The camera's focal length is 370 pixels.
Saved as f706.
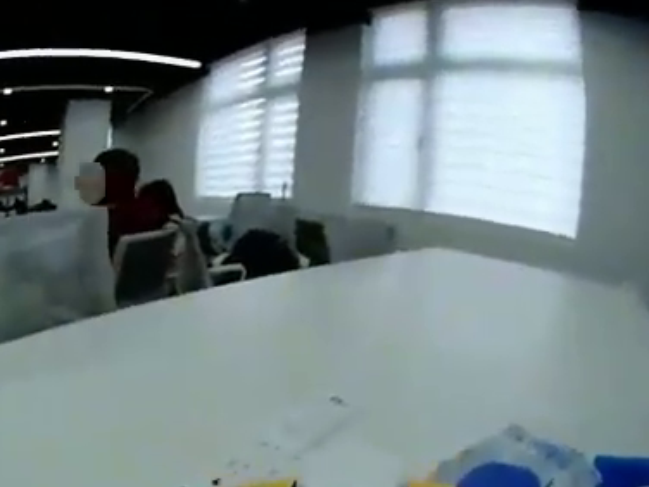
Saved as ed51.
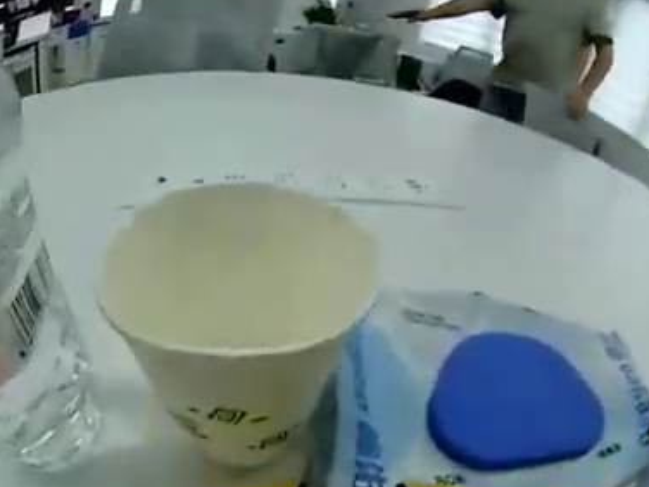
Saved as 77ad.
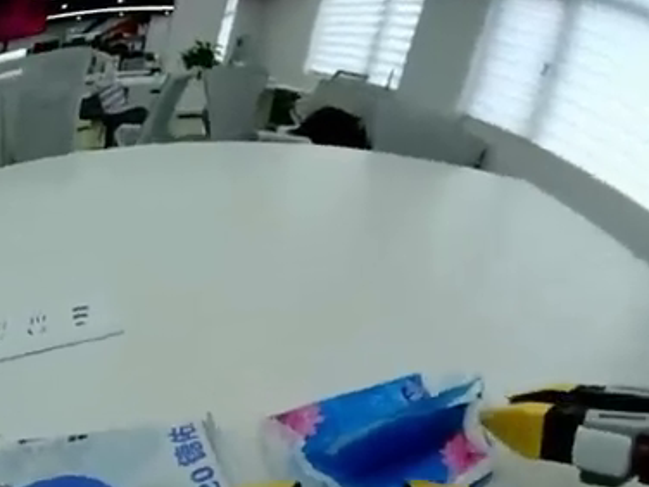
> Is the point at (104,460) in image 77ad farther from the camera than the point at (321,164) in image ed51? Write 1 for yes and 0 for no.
0
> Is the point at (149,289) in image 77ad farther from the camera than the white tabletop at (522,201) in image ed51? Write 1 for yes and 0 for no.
0
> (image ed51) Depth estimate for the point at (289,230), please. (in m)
0.12 metres.
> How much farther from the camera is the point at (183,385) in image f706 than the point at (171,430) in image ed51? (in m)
0.34 metres.
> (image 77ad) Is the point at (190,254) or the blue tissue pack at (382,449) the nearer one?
The blue tissue pack at (382,449).
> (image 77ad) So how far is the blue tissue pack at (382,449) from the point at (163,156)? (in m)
0.68 metres.
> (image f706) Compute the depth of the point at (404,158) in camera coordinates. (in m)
2.44 metres.
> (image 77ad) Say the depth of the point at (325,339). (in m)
0.30 metres.
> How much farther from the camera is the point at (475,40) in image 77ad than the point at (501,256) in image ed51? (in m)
2.16 metres.
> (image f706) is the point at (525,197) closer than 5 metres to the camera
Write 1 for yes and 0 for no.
1
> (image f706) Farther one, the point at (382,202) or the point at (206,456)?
The point at (382,202).
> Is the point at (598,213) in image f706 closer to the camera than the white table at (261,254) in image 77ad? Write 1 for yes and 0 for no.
0
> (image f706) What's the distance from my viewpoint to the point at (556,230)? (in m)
1.82 metres.
